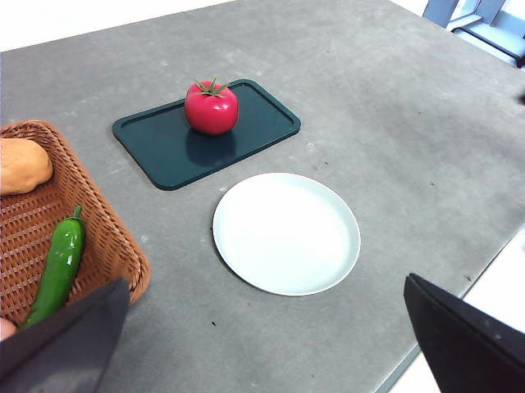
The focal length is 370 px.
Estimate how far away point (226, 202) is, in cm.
49.0
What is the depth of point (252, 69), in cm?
72.9
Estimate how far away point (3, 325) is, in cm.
32.6
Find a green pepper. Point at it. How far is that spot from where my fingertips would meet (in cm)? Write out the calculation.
Where the fingertips would meet: at (271, 286), depth ≈ 12.3 cm
Green pepper: at (57, 266), depth ≈ 37.2 cm
Ahead = object depth - fingertip depth = 37.2 - 12.3 = 24.9 cm
Right of the fingertips ≈ -21.1 cm
Down from the fingertips ≈ 4.0 cm
Straight-line distance = sqrt(ahead^2 + right^2 + down^2) = sqrt(24.9^2 + (-21.1)^2 + 4.0^2) = 32.9 cm
